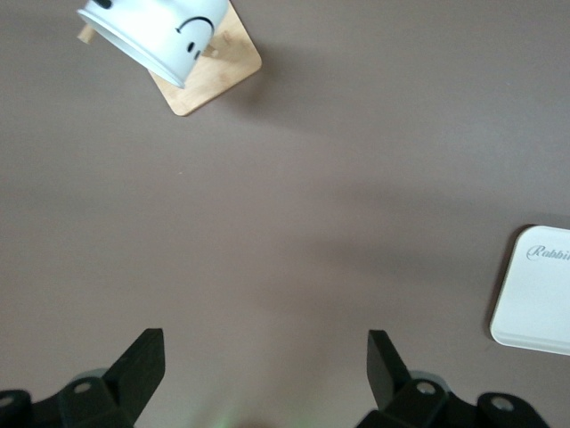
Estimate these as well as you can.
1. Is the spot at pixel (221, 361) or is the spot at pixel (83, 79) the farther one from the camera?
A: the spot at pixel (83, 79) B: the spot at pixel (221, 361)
B: the spot at pixel (221, 361)
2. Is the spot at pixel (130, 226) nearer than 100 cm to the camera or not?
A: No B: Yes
B: Yes
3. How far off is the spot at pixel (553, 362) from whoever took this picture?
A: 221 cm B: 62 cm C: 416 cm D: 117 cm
B: 62 cm
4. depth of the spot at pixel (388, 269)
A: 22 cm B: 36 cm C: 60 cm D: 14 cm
C: 60 cm
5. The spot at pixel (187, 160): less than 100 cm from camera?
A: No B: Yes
B: Yes
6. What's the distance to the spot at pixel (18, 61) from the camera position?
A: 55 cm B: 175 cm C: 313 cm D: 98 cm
A: 55 cm
